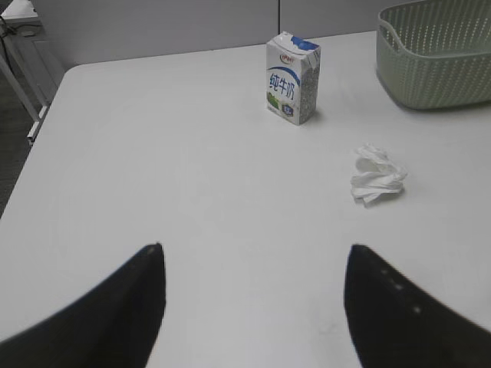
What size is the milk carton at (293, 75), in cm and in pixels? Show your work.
Physical size ~ 11.0 cm
Endpoints: (293, 36), (293, 123)
Size in pixels = 123 - 36 = 87 px
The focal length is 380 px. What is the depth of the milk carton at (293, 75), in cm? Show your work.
Depth = focal length * physical size / size in pixels = 380 * 11.0 / 87 = 48.0 cm
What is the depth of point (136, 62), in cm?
67.5
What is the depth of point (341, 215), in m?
0.406
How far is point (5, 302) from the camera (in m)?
0.367
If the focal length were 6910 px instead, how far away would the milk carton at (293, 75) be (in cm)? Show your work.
Depth = focal length * physical size / size in pixels = 6910 * 11.0 / 87 = 873.7 cm
